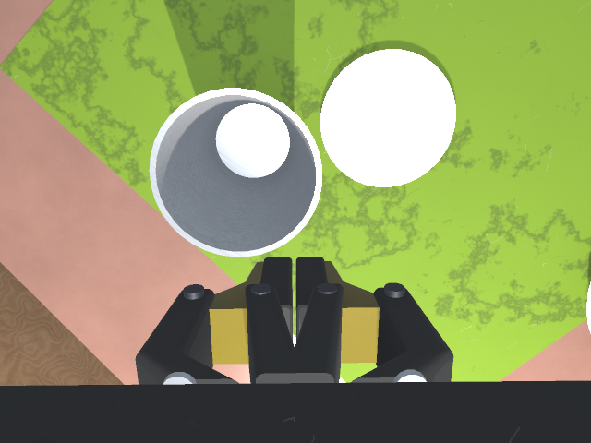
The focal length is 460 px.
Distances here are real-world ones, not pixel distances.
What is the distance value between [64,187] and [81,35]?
108 millimetres

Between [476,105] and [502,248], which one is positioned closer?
[476,105]

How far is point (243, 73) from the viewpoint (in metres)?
0.312

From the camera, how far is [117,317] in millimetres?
372

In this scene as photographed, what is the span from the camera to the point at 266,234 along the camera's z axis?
0.245 m

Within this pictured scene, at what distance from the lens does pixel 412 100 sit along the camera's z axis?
316 mm

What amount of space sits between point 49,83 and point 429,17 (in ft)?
0.855

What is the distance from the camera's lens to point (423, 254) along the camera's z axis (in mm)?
358

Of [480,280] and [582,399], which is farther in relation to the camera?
[480,280]

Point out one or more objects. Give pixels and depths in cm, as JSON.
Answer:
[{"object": "cup", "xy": [235, 173], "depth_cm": 33.1}, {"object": "coaster", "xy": [388, 117], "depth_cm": 32.0}]

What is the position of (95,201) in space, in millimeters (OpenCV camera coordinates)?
(-149, -15, 341)

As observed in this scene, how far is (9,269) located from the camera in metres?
0.357

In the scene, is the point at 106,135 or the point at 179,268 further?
the point at 179,268

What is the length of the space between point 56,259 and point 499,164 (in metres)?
0.343

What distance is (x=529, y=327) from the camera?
1.250 ft

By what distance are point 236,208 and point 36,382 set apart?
458 mm

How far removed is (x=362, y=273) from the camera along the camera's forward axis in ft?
1.190

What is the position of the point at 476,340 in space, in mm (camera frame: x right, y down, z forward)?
(153, 100, 384)
